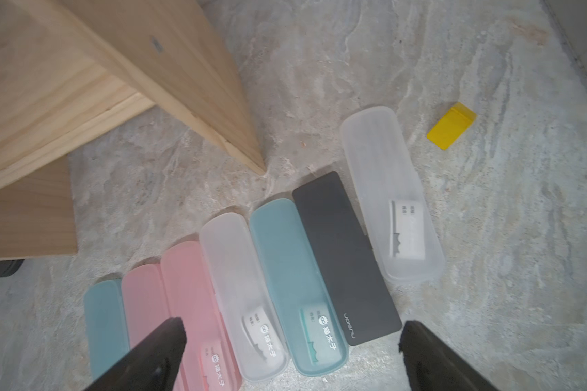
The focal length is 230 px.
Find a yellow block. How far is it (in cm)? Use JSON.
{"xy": [451, 125], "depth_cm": 28.6}
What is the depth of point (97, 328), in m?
0.38
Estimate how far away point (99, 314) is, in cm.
38.5
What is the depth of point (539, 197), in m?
0.27
